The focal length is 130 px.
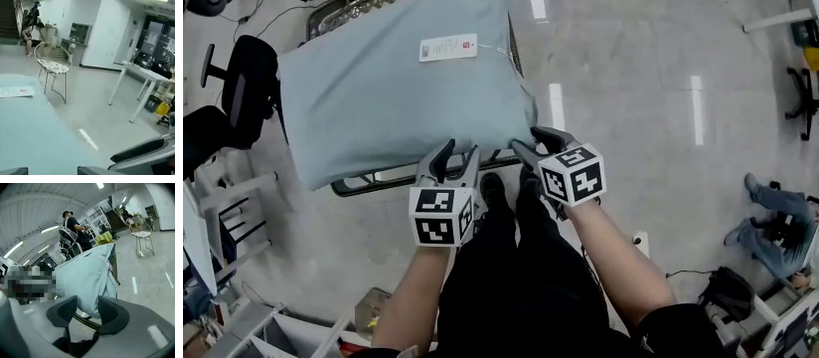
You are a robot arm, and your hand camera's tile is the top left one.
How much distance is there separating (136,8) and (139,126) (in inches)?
176.49

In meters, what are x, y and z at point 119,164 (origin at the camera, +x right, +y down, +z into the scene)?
(0.047, 0.101, 0.154)

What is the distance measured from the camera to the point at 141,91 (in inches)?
116.20

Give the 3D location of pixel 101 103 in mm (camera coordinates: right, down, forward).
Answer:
(248, 270, 2198)

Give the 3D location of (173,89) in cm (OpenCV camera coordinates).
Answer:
(202.4, 1.1, 283.3)

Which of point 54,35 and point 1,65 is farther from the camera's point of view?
point 54,35

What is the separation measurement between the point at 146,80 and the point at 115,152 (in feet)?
6.83

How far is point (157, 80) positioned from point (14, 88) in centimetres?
178.1

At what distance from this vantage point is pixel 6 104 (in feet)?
0.65

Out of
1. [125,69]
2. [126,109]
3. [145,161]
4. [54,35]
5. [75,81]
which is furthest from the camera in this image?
[54,35]

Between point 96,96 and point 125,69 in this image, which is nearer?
point 125,69

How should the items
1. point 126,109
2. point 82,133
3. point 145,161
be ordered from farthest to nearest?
point 126,109, point 82,133, point 145,161

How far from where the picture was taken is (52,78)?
2.51m

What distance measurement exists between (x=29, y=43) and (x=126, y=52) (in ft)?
12.33

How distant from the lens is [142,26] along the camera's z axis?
5205 millimetres

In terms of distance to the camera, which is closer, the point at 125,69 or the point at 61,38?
the point at 125,69

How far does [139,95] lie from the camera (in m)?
3.00

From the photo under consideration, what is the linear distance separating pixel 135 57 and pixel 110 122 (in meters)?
1.08

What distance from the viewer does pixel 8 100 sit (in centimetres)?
20.5

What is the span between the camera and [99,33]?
3.93m

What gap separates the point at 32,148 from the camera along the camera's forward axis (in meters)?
0.15

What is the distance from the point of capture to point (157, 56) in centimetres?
501.8

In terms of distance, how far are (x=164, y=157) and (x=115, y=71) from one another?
510.8cm
